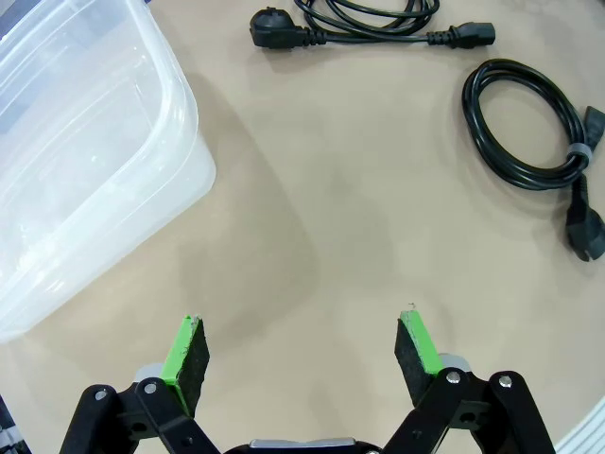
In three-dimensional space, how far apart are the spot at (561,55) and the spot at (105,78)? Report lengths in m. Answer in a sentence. The distance is about 0.451 metres.
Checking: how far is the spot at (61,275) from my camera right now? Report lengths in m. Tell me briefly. Estimated at 0.183 metres.
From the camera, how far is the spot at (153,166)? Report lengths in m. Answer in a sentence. It's about 0.147 metres away.
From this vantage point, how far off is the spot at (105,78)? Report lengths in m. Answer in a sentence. It's 0.265 metres away.
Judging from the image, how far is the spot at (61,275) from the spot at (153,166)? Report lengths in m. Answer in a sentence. I'd say 0.110 metres.
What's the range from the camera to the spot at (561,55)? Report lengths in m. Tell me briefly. 0.239 metres.
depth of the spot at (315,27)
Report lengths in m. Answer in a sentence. That's 0.264 metres.
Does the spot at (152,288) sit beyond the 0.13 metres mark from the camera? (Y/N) Y
